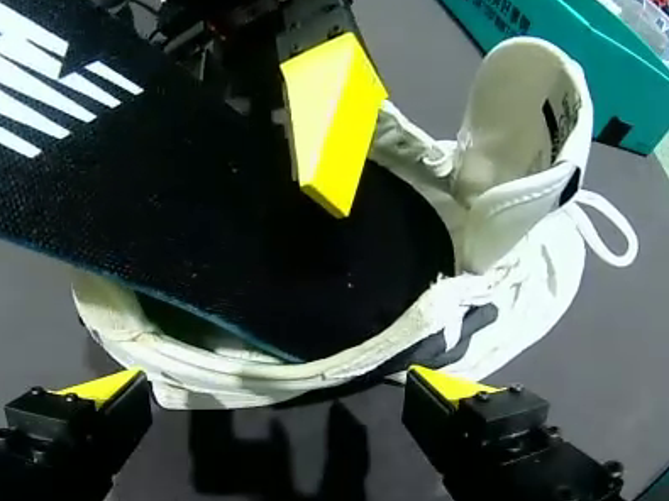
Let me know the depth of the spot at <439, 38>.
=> approx. 41.1 centimetres
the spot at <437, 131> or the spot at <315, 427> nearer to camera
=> the spot at <315, 427>
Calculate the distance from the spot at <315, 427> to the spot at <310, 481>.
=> approx. 3.1 centimetres
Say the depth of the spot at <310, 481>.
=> approx. 16.3 centimetres
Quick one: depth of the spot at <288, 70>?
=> approx. 8.0 centimetres
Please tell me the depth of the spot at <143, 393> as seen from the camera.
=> approx. 10.1 centimetres
